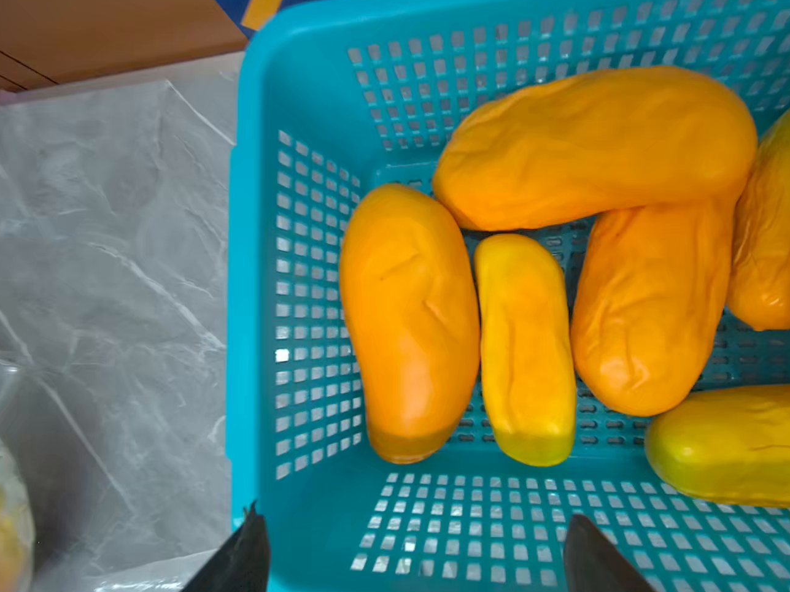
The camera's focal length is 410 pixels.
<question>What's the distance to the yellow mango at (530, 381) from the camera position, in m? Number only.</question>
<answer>0.218</answer>
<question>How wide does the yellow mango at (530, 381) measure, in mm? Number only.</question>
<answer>46</answer>
